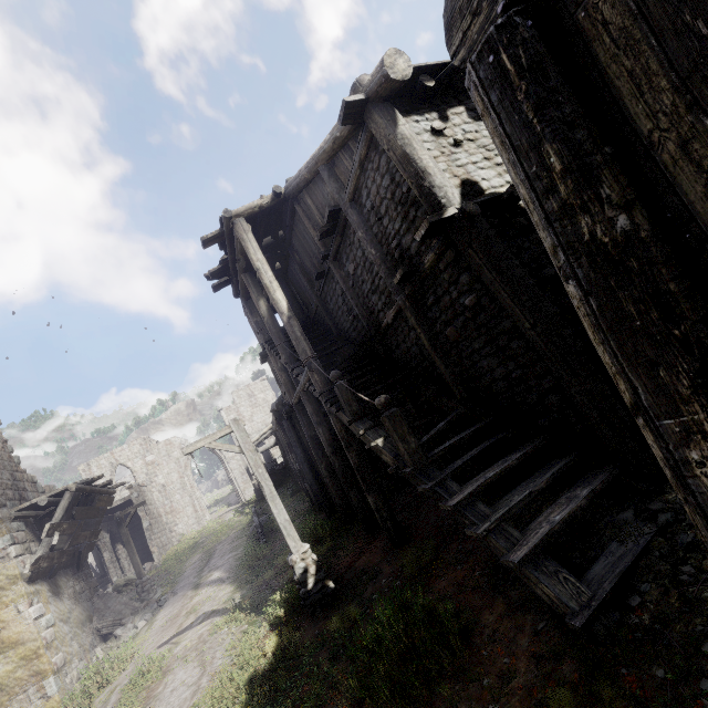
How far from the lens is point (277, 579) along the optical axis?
11609 millimetres

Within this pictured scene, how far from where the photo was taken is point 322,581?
8164mm

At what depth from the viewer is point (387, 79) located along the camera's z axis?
596 centimetres

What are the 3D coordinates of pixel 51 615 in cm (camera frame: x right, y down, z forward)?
(-1034, 894, 1209)

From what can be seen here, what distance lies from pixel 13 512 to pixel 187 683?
986cm

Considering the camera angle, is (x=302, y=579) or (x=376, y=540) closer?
(x=302, y=579)

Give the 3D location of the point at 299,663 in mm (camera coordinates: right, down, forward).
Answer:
(-974, 5500, 6297)

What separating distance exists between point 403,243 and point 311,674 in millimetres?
7861

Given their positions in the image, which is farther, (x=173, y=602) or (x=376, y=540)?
(x=173, y=602)

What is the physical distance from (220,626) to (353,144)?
12.6m

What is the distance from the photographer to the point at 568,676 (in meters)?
3.41

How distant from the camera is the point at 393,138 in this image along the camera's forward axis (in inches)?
250

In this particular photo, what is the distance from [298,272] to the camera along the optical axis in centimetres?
1430

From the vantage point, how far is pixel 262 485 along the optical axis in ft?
28.6

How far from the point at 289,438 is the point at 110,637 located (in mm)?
10845

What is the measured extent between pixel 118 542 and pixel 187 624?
2471cm

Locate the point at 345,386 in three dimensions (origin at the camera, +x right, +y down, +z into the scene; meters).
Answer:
(-0.18, 0.73, 7.89)

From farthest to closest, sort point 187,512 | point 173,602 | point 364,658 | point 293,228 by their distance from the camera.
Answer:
point 187,512 > point 173,602 > point 293,228 > point 364,658

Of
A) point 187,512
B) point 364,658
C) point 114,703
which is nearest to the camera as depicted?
point 364,658

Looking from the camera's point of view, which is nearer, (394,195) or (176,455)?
(394,195)

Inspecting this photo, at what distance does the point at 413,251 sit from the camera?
7.29m

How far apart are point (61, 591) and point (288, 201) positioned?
55.0 ft

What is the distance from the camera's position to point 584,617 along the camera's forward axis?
360 cm
